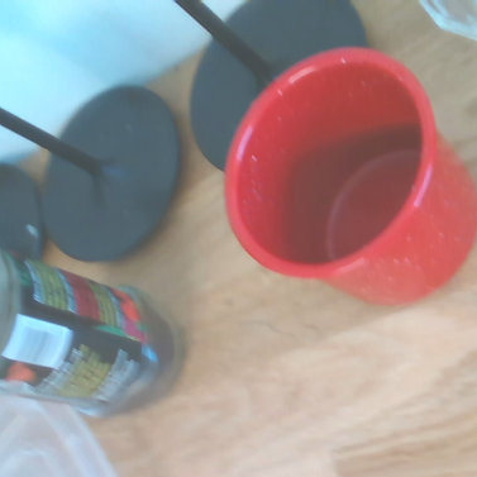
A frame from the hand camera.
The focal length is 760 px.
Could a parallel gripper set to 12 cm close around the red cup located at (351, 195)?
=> yep
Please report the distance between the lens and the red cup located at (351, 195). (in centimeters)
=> 35.5
